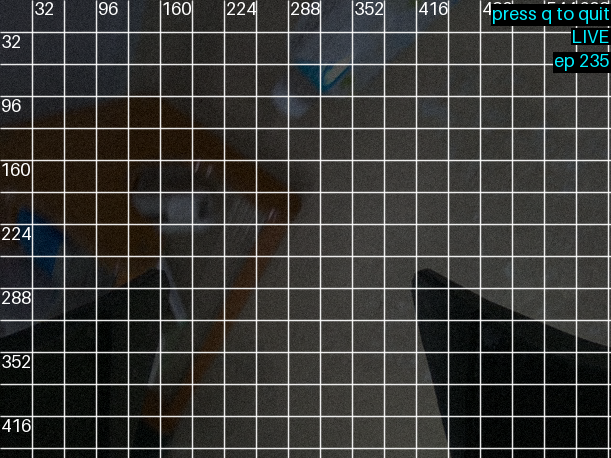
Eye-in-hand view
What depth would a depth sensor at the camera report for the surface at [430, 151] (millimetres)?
about 312 millimeters
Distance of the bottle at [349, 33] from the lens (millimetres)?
about 241 millimeters
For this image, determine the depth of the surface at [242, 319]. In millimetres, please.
about 487 millimeters
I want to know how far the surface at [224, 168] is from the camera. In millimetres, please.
about 356 millimeters
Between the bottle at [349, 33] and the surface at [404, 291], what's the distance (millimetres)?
about 226 millimeters
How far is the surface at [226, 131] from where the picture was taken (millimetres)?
about 381 millimeters
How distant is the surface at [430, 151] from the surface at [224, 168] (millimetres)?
about 169 millimeters
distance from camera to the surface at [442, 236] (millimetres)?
about 337 millimeters
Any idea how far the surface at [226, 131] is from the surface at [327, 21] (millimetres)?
about 164 millimeters
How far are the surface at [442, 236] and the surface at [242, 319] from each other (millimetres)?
about 260 millimeters
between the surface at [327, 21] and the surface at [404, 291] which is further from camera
the surface at [404, 291]
